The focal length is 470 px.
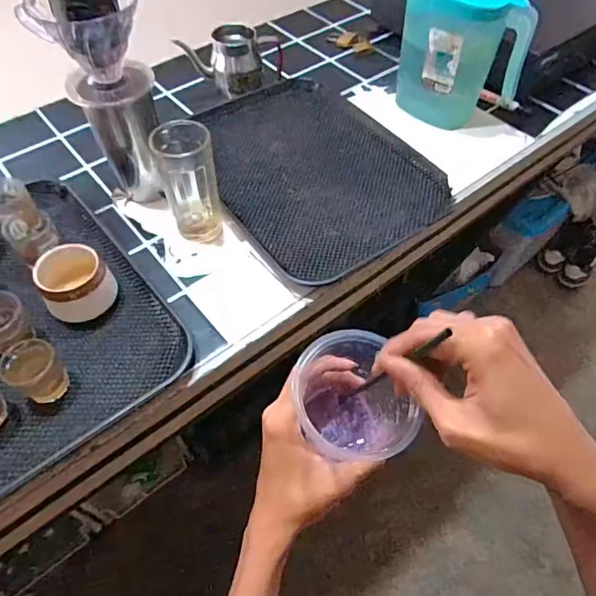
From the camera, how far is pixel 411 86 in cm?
76.9

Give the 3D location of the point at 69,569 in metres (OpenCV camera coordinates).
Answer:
(-0.577, 0.685, 1.182)

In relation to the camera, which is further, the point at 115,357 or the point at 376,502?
the point at 376,502

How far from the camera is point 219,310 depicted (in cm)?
57.6

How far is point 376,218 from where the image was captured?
2.130ft

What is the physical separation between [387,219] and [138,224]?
343 millimetres

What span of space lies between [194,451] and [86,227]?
87.3 cm

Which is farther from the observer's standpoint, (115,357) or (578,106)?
(578,106)

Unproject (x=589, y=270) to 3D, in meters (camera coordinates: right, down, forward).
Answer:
(1.063, -0.100, 1.698)

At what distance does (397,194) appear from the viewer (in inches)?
26.29

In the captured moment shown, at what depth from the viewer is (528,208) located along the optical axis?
5.251 ft

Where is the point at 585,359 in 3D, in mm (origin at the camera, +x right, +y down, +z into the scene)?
(980, 209, 1581)

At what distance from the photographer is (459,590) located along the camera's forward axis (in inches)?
46.90

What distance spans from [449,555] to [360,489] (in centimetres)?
28.5

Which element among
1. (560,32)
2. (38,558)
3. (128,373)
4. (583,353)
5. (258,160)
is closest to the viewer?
(128,373)

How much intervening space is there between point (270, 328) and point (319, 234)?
158 mm

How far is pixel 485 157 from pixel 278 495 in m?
0.588

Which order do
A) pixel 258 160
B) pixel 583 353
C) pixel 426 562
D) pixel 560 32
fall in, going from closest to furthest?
pixel 258 160
pixel 560 32
pixel 426 562
pixel 583 353

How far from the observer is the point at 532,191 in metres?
1.567

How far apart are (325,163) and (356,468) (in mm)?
490

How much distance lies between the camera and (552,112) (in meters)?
0.797

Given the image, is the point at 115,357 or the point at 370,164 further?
the point at 370,164

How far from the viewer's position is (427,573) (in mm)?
1224
